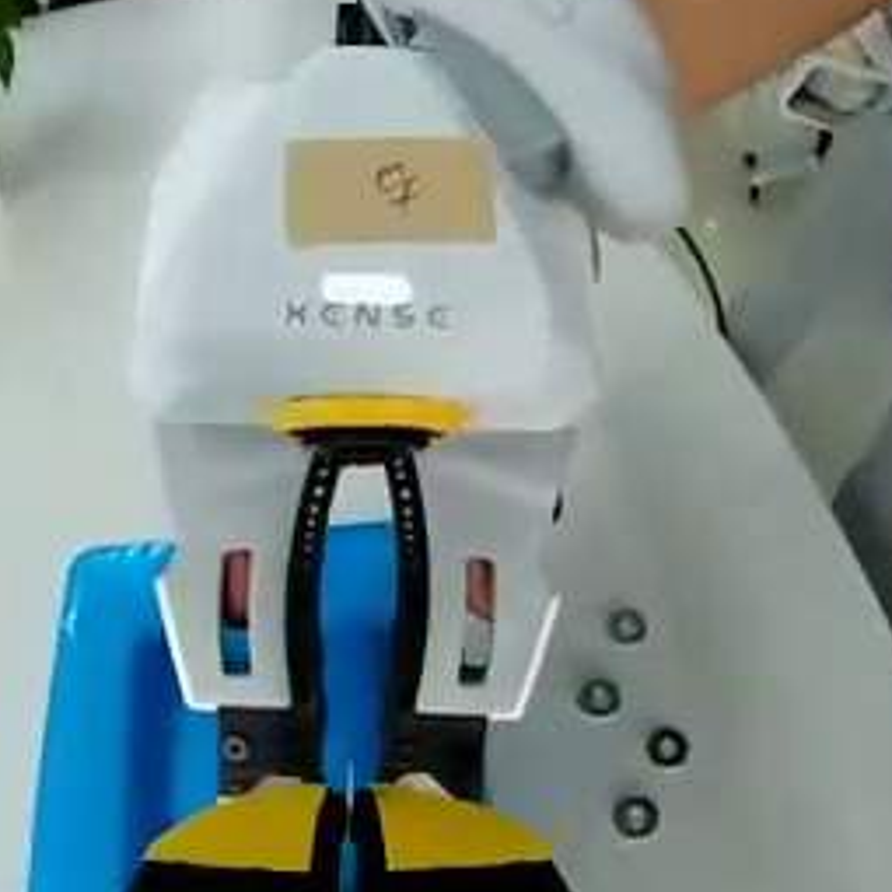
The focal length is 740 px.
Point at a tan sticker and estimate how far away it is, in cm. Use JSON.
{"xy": [372, 190], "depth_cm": 8.4}
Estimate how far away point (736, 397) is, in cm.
34.2
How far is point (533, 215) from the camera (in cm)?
9.3
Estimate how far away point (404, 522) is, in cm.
14.7
